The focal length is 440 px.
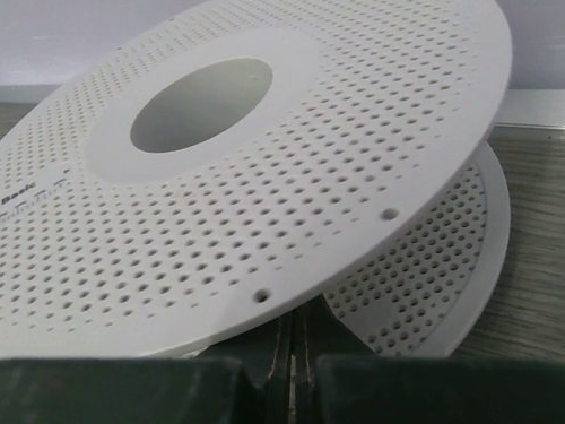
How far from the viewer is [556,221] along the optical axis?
161 mm

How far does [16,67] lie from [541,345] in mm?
487

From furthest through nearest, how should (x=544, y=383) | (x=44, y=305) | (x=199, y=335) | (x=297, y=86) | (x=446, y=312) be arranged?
1. (x=446, y=312)
2. (x=297, y=86)
3. (x=44, y=305)
4. (x=199, y=335)
5. (x=544, y=383)

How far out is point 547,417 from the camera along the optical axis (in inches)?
1.20

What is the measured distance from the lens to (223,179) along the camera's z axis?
0.364ft

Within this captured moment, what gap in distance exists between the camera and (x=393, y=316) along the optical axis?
0.156 metres

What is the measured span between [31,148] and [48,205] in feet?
0.171

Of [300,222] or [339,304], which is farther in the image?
[339,304]

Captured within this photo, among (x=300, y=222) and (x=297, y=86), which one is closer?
(x=300, y=222)

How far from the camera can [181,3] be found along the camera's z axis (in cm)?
25.9

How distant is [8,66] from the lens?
0.443 metres

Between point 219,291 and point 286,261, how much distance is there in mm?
14

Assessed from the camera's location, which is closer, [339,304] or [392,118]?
[392,118]

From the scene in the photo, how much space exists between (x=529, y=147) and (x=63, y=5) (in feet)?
0.985

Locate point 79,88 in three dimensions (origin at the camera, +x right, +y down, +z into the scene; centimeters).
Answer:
(-9.1, -5.5, 20.5)

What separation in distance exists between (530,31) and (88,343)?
20.0cm

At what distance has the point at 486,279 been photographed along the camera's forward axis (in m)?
0.156

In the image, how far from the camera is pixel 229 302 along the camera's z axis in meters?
0.082

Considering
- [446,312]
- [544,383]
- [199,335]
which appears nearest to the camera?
[544,383]

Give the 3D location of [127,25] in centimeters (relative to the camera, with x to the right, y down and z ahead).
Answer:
(-10.2, -12.2, 29.9)

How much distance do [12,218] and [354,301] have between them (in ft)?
0.380

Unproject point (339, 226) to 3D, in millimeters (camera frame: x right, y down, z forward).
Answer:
(11, 3, 86)

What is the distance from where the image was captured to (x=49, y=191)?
14.2 centimetres
